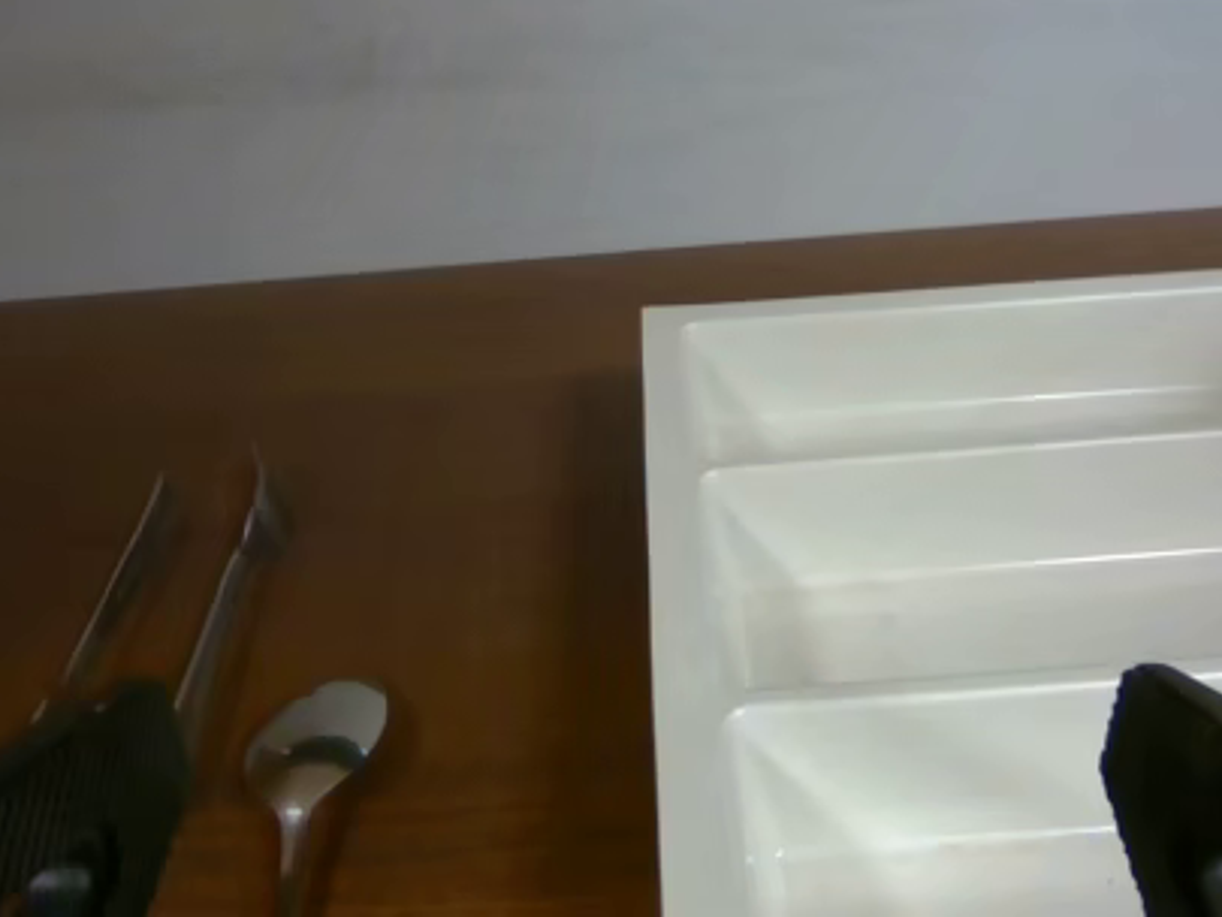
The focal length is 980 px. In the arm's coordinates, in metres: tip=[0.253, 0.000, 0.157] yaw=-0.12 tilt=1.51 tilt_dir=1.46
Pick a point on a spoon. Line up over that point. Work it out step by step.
Spoon: at (318, 740)
Where the gripper would land: below the image
Offset right in the image ≈ -0.117 m
Offset up in the image ≈ 0.142 m
Image right, in the arm's axes = (cos(yaw), sin(yaw)) = (cos(-0.12), sin(-0.12)) = (0.993, -0.120)
Image up, in the arm's axes = (-sin(yaw), cos(yaw)) = (0.120, 0.993)
Move = offset right × image right + offset up × image up = -0.117 × (0.993, -0.120) + 0.142 × (0.120, 0.993) = (-0.099, 0.155) m
Target = tip + move = (0.253, 0.000) + (-0.099, 0.155) = (0.154, 0.155) m
Distance to move = √((-0.099)² + 0.155²) = 0.184 m
Lined up to begin with (within 0.02 m)? 0.184 ≥ 0.02, so no
